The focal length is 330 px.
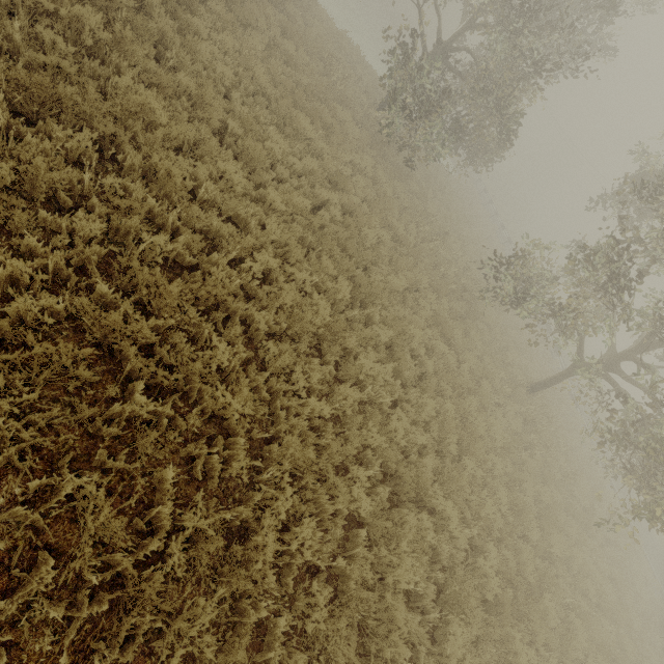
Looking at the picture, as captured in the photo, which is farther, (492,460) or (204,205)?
(492,460)

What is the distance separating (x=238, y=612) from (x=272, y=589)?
47 cm

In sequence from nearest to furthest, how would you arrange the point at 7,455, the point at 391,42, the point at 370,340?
1. the point at 7,455
2. the point at 370,340
3. the point at 391,42

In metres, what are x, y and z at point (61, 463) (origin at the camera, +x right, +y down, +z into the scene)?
(-2.56, 1.24, 3.15)

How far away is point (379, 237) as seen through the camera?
35.6 feet

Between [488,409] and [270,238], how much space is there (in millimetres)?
9282

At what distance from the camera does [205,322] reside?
15.4ft

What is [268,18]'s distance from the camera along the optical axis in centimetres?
1173

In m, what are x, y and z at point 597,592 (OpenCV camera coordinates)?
(8.29, 8.16, 10.38)

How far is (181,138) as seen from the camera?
5.66 m

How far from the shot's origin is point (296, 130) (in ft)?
30.3

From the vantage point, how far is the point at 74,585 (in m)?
2.94

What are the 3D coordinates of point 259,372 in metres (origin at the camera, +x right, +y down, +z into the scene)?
(-1.12, 0.64, 5.14)

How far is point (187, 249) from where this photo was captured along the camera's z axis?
17.3 ft

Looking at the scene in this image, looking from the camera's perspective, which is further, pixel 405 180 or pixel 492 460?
pixel 405 180

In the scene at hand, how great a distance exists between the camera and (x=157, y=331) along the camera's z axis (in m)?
4.43

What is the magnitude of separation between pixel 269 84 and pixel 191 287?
781 cm

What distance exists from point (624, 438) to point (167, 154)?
14.1 metres

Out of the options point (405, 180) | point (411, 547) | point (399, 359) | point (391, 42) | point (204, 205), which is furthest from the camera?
point (391, 42)

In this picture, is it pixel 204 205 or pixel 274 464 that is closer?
pixel 274 464

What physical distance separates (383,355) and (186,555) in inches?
215

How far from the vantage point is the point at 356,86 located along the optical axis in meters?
17.4

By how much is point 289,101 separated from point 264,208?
4.72 m
